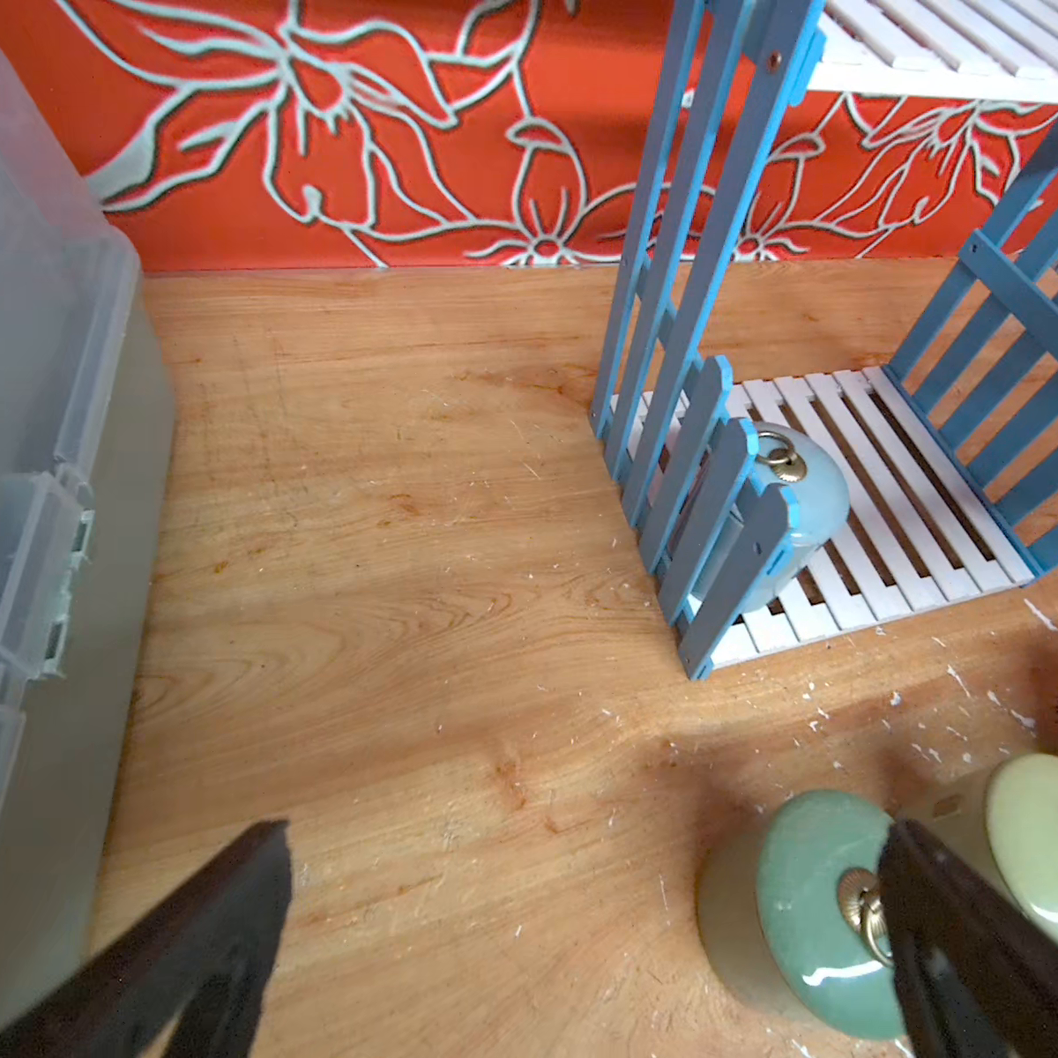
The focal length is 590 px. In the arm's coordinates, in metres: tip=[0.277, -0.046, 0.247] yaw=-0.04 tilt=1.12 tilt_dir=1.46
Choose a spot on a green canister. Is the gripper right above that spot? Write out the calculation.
Green canister: at (812, 899)
Spot straight below the gripper: (500, 942)
Error right in the picture ≈ 0.115 m
Error up in the picture ≈ 0.010 m
Picture right, in the arm's axes = (cos(yaw), sin(yaw)) = (cos(-0.04), sin(-0.04)) = (0.999, -0.040)
Picture up, in the arm's axes = (-sin(yaw), cos(yaw)) = (0.040, 0.999)
Move = error right × picture right + error up × picture up = 0.115 × (0.999, -0.040) + 0.010 × (0.040, 0.999) = (0.115, 0.005) m
New position = tip + move = (0.277, -0.046) + (0.115, 0.005) = (0.392, -0.041) m
Distance to move = √(0.115² + 0.005²) = 0.115 m
Lined up (within 0.02 m)? 0.115 ≥ 0.02, so no
